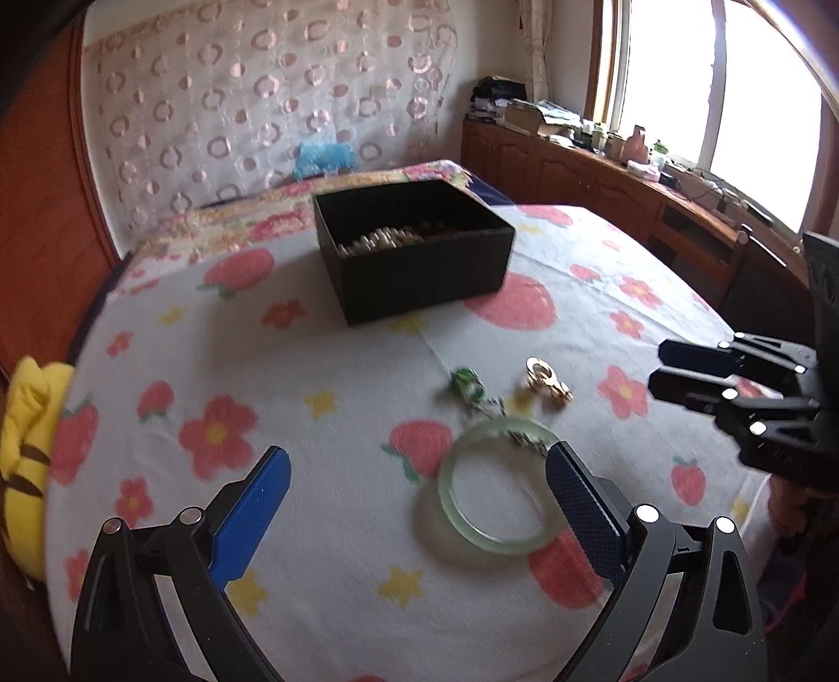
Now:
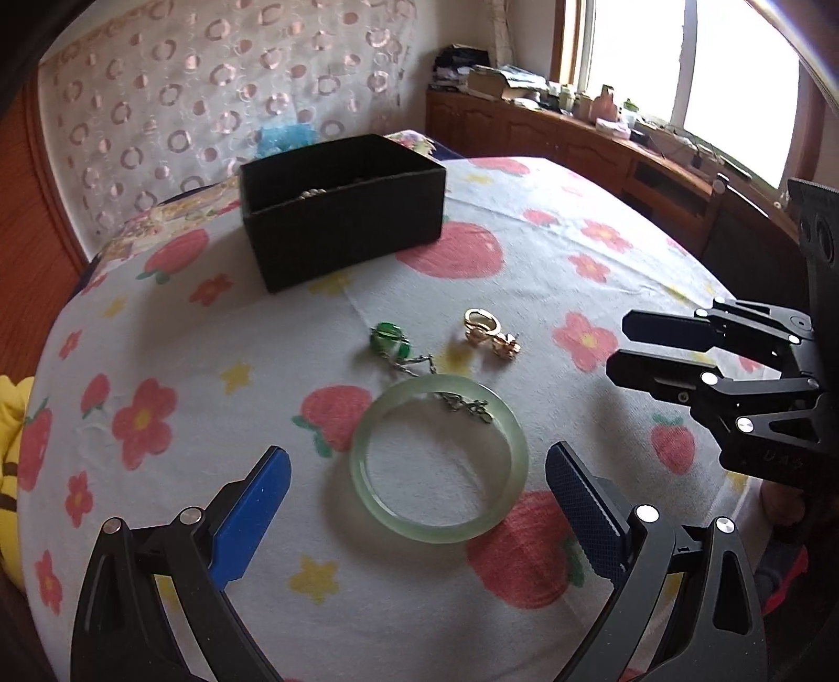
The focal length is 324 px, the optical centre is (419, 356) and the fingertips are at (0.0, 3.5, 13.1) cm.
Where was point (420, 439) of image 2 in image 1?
[494, 469]
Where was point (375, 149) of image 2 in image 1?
[446, 200]
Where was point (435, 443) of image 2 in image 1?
[506, 473]
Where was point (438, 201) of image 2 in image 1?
[505, 257]
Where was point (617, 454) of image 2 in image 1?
[643, 486]
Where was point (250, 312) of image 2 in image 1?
[329, 341]
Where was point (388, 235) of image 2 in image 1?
[460, 284]
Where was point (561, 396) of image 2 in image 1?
[602, 438]
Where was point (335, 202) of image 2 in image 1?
[421, 253]
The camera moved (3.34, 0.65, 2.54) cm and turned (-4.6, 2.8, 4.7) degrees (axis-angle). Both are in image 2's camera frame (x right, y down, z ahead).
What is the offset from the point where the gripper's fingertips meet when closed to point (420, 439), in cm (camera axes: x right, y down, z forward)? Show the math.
Match in image 1: (494, 469)
Lens distortion: small
Without the rotation = (494, 469) rotated by (4.6, -2.8, -4.7) degrees = (484, 434)
Disparity in x = 484 - 420 = 64 px
Pixels from centre = 484 - 419 = 65 px
Depth = (focal length * move right - pixels from centre * move ahead) / disparity = (324 * 3.34 - 65 * 2.54) / 64 = (1082.16 - 165.1) / 64 = 917.06 / 64 = 14.3 cm
Right of the camera = (x - centre x) * depth / focal length = (420 - 419) * 14.3 / 324 = 0.0 cm
Down from the camera = (y - centre y) * depth / focal length = (439 - 356) * 14.3 / 324 = 3.7 cm
From the fingertips = (right, down, depth) - fingertips = (0.0, 3.7, 14.3) - (0.0, 3.5, 13.1) = (0.0, 0.2, 1.2) cm
Between the fingers? maybe
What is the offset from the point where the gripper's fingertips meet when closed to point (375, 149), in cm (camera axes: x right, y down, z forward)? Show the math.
Match in image 1: (446, 200)
Lens distortion: too large to triangulate
Depth ≈ 24.7 cm
Right of the camera ≈ -4.0 cm
Down from the camera ≈ -18.7 cm
From the fingertips = (right, down, depth) - fingertips = (-4.0, -18.7, 24.7) - (0.0, 3.5, 13.1) = (-4.0, -22.2, 11.6) cm
Between the fingers? no
